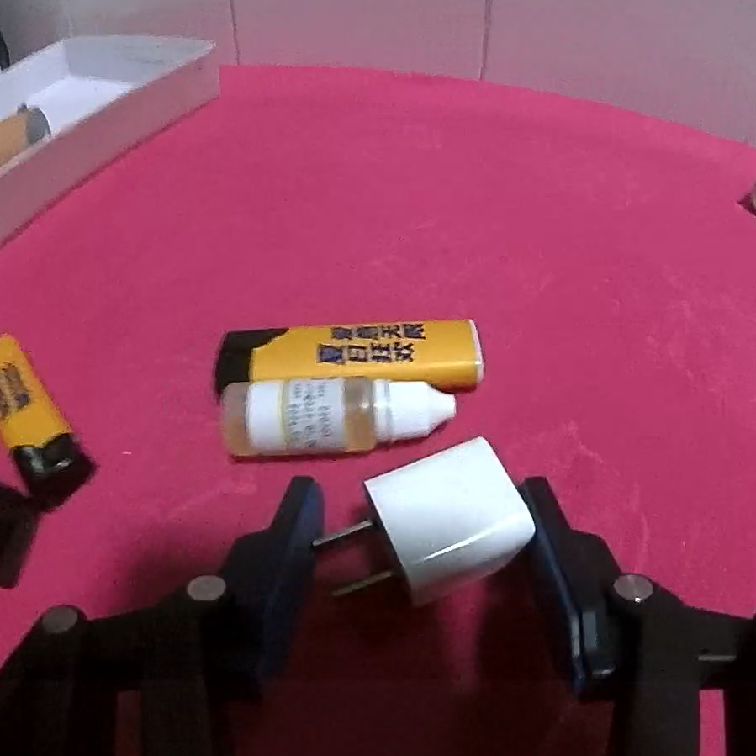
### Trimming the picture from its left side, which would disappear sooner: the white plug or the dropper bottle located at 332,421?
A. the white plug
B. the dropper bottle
B

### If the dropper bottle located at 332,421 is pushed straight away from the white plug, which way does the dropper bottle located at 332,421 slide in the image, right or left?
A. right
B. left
B

